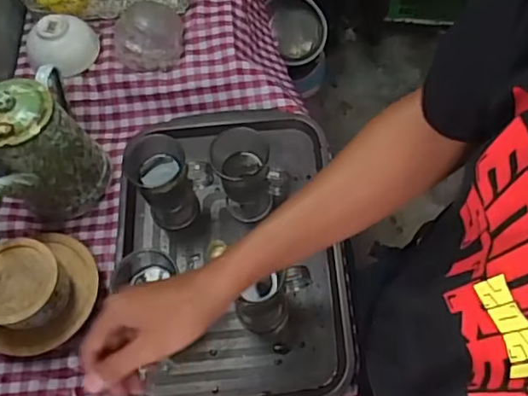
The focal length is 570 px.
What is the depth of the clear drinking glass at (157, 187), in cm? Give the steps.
Opposite edges: (145, 134), (174, 231)
Real size ≈ 13.7 cm
Size in pixels = √((174 - 145)² + (231 - 134)²) = 101 px
Distance = focal length · real size / size in pixels = 570 · 13.7 / 101 = 77.3 cm
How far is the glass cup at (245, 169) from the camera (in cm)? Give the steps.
Opposite edges: (238, 126), (244, 223)
Real size ≈ 13.3 cm
Size in pixels = √((244 - 238)² + (223 - 126)²) = 97 px
Distance = focal length · real size / size in pixels = 570 · 13.3 / 97 = 78.2 cm
